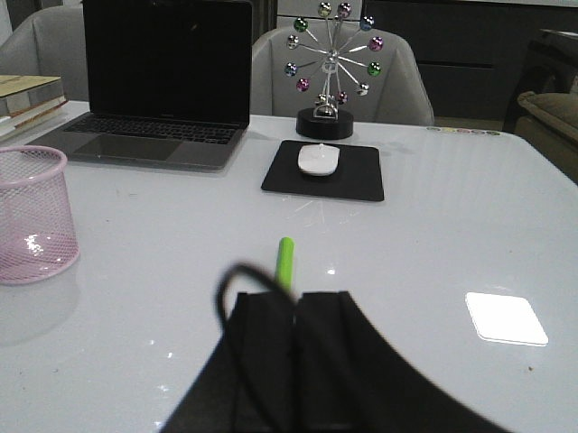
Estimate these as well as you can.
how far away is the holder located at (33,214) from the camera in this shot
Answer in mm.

377 millimeters

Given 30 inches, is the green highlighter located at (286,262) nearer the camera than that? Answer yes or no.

yes

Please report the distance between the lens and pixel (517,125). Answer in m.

1.635 meters

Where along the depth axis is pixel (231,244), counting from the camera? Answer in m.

0.473 meters

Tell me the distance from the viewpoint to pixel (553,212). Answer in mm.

576 millimeters

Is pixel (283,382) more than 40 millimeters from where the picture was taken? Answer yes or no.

yes

